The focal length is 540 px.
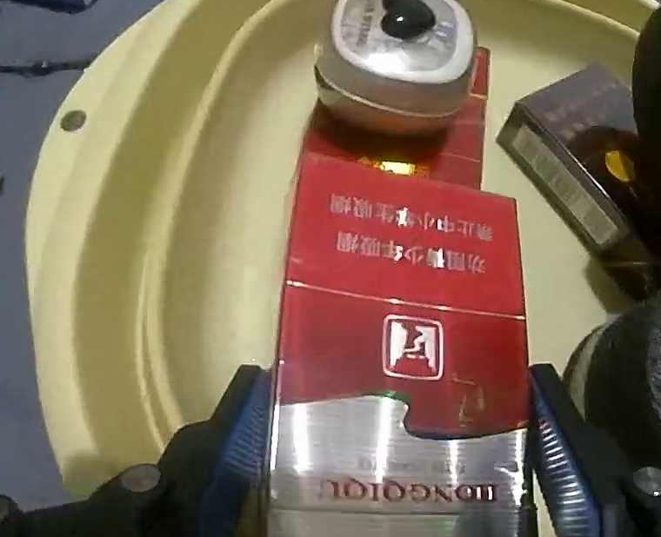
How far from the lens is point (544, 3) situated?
186mm

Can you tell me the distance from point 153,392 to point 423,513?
0.066 meters

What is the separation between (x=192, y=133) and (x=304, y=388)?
80 mm

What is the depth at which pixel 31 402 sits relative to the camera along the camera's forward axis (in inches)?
5.14

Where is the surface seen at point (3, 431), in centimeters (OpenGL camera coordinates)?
(-9.4, -4.6, -12.6)

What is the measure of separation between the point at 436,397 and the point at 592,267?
9.0 cm

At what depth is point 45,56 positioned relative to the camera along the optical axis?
0.583 feet

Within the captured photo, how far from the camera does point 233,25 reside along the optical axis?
15.9cm

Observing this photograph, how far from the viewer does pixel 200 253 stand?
14.5cm

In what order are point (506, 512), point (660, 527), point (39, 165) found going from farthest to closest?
point (39, 165) > point (506, 512) > point (660, 527)

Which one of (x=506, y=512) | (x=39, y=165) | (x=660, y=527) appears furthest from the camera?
(x=39, y=165)

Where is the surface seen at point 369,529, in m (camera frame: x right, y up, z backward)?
(0.007, -0.054, -0.101)

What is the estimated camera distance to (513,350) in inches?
4.74

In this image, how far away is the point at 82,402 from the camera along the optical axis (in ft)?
0.344

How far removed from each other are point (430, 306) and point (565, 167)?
0.079m

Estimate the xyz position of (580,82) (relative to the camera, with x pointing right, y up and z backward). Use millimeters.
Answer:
(92, 69, -174)

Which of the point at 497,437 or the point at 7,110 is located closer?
the point at 497,437

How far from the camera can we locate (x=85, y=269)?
119 mm

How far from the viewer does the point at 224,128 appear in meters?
0.157

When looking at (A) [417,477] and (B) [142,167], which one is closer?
(A) [417,477]

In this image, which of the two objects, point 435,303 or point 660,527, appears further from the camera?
point 435,303

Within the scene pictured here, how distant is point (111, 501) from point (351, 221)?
0.083 m

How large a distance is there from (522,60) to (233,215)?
0.134m
